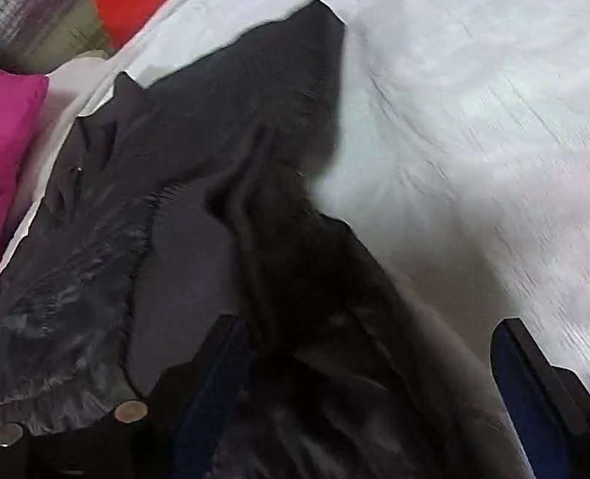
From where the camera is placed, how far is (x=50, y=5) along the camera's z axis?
0.84 metres

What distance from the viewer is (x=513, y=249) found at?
144 millimetres

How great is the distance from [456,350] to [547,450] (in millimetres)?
72

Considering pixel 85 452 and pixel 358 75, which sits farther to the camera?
pixel 358 75

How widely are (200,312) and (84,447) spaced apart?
0.07m

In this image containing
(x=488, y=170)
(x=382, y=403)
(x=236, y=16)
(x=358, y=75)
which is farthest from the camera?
(x=236, y=16)

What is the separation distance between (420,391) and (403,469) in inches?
0.99

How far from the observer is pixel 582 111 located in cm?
14.4

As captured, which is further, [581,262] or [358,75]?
[358,75]

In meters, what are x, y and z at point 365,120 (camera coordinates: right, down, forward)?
(0.035, -0.060, 0.220)

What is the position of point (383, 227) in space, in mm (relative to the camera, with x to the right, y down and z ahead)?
(36, -5, 184)

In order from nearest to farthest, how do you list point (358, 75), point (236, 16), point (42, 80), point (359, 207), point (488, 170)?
point (488, 170) → point (359, 207) → point (358, 75) → point (236, 16) → point (42, 80)

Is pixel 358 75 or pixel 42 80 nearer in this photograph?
pixel 358 75

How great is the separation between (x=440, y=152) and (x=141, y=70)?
0.42 meters

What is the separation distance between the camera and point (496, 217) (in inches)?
6.04

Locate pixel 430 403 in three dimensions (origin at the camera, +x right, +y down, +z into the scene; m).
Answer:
(0.038, 0.049, 0.122)

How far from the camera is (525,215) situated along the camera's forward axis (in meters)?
0.15

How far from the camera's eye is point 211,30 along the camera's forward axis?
39.8 centimetres

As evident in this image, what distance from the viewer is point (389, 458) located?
0.361 ft

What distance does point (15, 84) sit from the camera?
507mm

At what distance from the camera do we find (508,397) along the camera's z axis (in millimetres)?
91

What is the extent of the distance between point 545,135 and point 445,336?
0.284 ft

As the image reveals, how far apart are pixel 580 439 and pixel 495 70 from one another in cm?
17.0
